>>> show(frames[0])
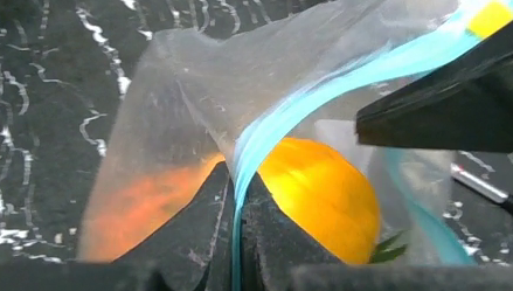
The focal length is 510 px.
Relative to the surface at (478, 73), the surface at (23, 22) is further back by 271 mm.
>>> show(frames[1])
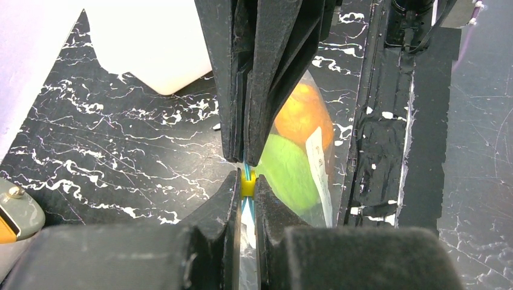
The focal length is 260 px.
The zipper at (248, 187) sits 134 mm from the camera.
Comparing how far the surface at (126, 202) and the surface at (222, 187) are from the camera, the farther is the surface at (126, 202).
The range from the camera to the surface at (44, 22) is 618 mm.
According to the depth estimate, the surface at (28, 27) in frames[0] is 418 mm from the camera.
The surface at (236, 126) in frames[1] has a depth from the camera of 121 mm.
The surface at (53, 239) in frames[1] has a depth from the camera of 33 mm.
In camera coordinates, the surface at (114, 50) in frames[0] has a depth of 421 mm.
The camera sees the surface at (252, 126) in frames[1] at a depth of 118 mm.
